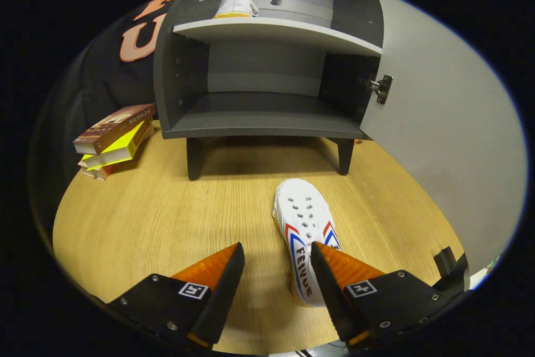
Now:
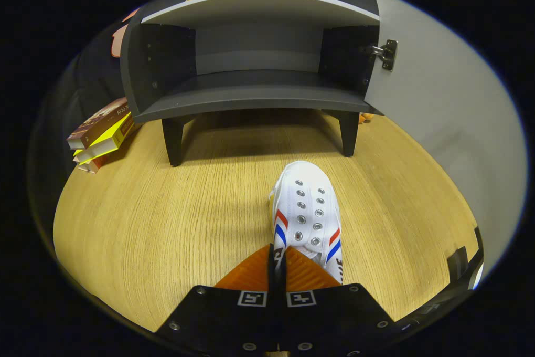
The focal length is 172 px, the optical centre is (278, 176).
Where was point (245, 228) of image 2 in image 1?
[264, 235]
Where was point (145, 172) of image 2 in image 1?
[162, 184]
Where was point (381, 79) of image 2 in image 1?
[374, 111]
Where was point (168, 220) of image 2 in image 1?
[192, 229]
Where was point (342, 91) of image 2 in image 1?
[340, 119]
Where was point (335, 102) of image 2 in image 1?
[335, 131]
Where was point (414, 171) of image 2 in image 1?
[400, 185]
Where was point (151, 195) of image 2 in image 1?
[172, 206]
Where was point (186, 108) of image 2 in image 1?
[217, 131]
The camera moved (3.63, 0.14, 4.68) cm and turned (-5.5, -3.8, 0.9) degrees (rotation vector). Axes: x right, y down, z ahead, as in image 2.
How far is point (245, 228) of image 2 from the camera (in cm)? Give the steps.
In image 1: (264, 235)
Lens distortion: too large to triangulate
Depth: about 19.0 cm
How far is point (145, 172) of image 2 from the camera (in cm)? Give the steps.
In image 1: (162, 184)
Lens distortion: too large to triangulate
Depth: about 24.2 cm
